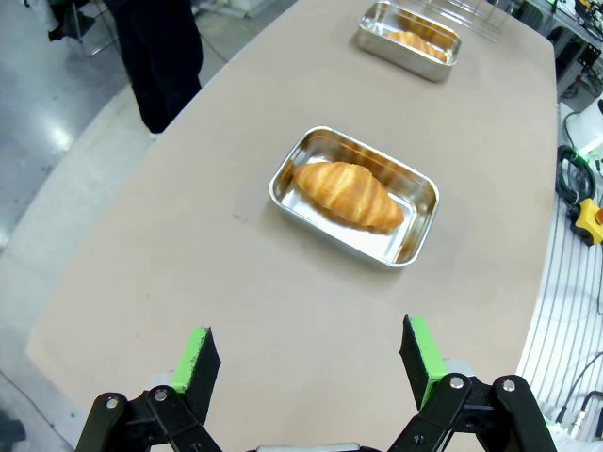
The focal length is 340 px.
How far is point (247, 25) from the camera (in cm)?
184.0
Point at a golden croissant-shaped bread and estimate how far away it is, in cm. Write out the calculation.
Position in the image: (342, 187)
Endpoints: (314, 164), (393, 228)
Size in pixels = √((393 - 314)² + (228 - 164)²) = 102 px
True size ≈ 12.6 cm
Distance from the camera = focal length × true size / size in pixels = 340 × 12.6 / 102 = 42.0 cm
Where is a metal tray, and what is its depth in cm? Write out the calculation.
Position in the image: (397, 249)
Endpoints: (285, 159), (427, 231)
Size in pixels = √((427 - 285)² + (231 - 159)²) = 159 px
True size ≈ 19.1 cm
Distance from the camera = focal length × true size / size in pixels = 340 × 19.1 / 159 = 40.8 cm
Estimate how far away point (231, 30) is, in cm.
182.0
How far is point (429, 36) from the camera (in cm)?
55.2
